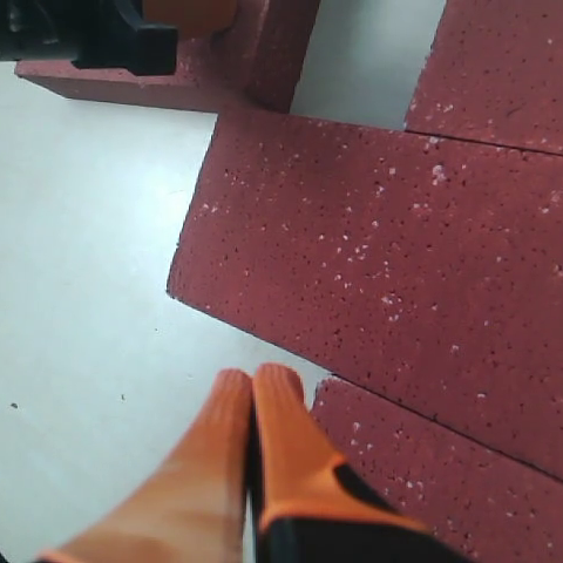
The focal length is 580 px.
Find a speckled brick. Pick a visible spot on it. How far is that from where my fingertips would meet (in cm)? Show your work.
Where the fingertips would meet: at (254, 410), depth ≈ 12.0 cm
Speckled brick: at (455, 276), depth ≈ 24.6 cm
Forward = object depth - fingertip depth = 24.6 - 12.0 = 12.6 cm
Right of the fingertips ≈ 8.5 cm
Down from the fingertips ≈ -2.4 cm
Total distance = sqrt(forward^2 + right^2 + down^2) = sqrt(12.6^2 + 8.5^2 + (-2.4)^2) = 15.4 cm
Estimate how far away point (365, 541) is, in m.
0.063
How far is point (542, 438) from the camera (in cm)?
21.9
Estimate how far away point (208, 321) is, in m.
0.380
